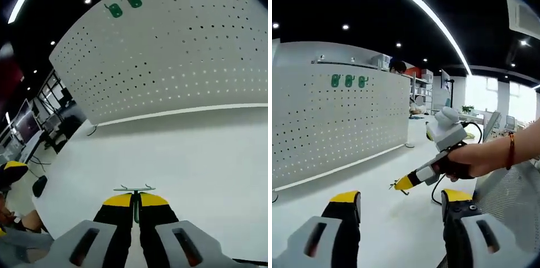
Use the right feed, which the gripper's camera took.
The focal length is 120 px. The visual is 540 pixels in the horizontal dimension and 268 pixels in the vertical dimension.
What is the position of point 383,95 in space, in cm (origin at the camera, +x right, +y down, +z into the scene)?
(-9.4, -16.4, 47.3)

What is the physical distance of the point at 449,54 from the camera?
135.97 inches

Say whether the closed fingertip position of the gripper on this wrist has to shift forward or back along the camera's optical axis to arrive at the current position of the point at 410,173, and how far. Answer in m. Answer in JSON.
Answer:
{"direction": "forward", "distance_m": 0.097}

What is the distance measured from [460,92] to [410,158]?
5658 mm

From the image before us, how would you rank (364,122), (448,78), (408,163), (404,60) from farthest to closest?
(404,60) > (448,78) > (408,163) > (364,122)

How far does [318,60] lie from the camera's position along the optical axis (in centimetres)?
131.8

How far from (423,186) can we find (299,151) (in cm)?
40.3

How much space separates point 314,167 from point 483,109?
5.990 meters

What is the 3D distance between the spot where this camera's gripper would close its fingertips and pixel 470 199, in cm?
7.9

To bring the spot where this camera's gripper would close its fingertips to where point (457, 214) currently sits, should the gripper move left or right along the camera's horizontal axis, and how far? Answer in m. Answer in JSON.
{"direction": "right", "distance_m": 0.048}

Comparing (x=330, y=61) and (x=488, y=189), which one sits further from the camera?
(x=330, y=61)

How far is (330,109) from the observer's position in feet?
1.026

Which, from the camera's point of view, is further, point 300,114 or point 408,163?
point 408,163

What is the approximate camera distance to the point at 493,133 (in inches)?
160.12

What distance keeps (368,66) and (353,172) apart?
2625 mm

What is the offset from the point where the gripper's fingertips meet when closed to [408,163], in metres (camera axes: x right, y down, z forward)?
(0.021, 0.068, 0.349)

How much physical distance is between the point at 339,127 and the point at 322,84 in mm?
156

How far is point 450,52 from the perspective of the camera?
10.801 ft

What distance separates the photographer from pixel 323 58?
4.613 feet

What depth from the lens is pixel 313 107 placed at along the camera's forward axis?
26.4 centimetres

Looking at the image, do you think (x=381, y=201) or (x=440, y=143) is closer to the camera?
(x=440, y=143)

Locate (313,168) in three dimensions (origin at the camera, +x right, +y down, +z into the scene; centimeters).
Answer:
(-30.6, 11.5, 28.9)

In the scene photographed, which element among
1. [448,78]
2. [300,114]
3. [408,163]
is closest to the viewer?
[300,114]

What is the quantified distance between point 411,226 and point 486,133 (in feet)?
3.528

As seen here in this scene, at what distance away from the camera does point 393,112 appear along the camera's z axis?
54.2 centimetres

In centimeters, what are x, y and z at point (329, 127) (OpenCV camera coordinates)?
(-24.5, -2.4, 32.0)

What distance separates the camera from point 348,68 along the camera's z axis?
31.8 cm
